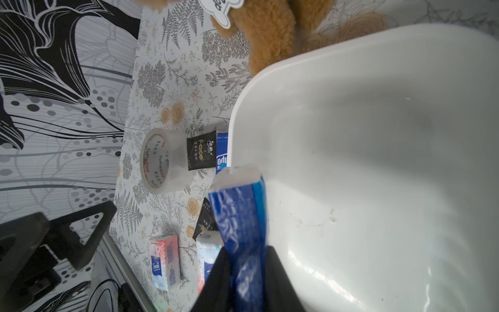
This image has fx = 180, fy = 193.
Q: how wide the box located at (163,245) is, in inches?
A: ~1.8 inches
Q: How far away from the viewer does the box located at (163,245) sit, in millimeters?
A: ~287 millimeters
